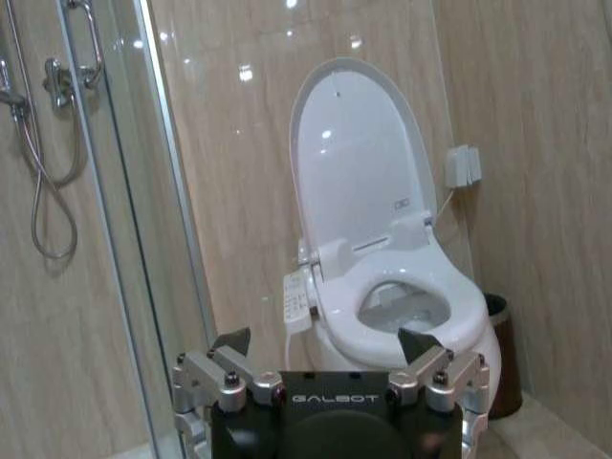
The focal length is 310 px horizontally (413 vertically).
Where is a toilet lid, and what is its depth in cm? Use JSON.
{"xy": [360, 164], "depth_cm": 94.8}
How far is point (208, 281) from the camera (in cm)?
118.3
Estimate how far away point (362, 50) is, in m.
1.22
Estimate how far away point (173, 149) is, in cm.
114.4
